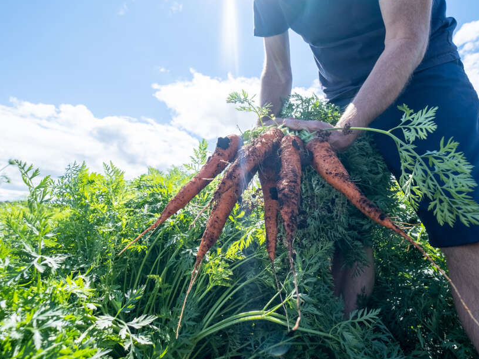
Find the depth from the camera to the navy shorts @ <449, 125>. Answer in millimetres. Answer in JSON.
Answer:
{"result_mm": 733}
